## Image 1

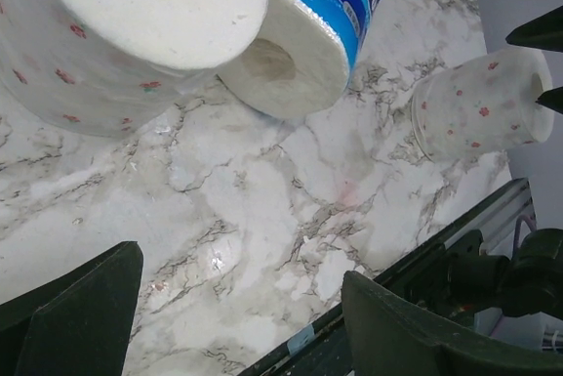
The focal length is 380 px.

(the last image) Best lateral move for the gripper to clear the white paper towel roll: right.
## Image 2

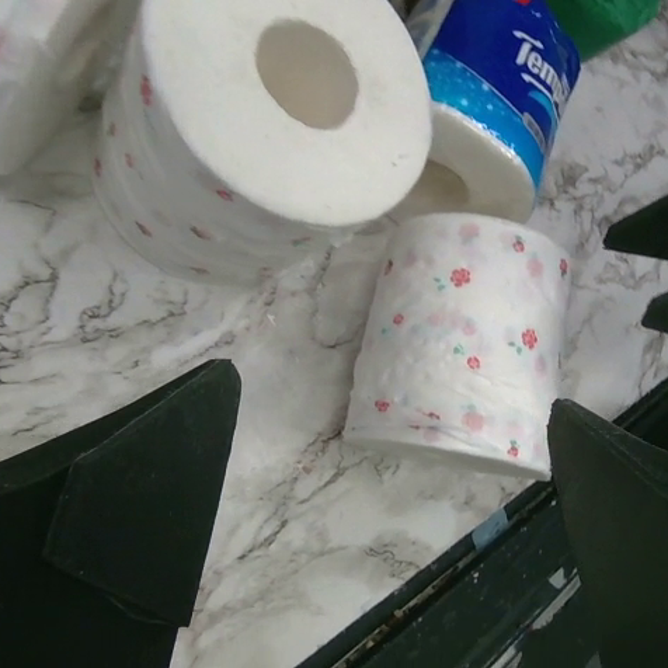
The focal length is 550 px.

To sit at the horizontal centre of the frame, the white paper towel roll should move left.
